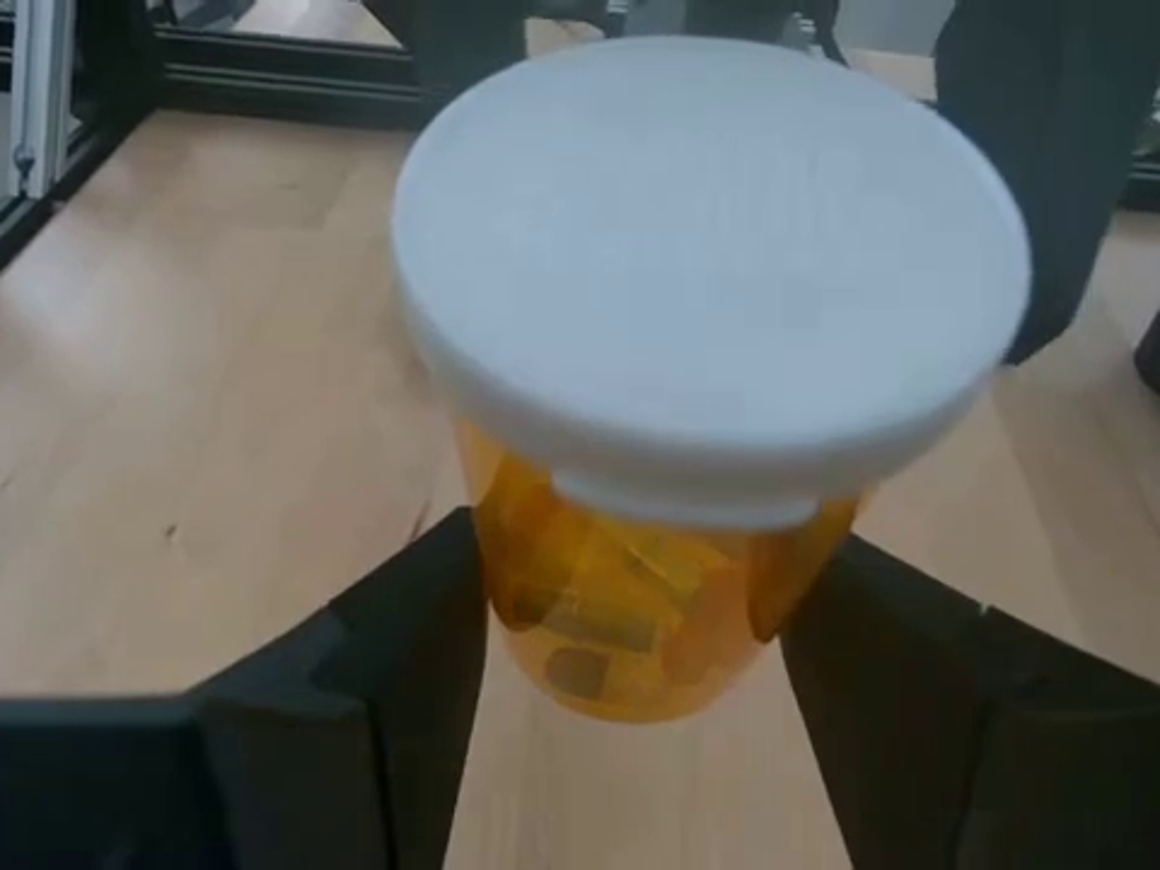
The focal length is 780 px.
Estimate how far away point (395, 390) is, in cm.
33.2
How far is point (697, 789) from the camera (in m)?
0.23
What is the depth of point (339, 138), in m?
0.47
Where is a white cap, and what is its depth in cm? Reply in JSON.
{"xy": [714, 252], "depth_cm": 5.4}
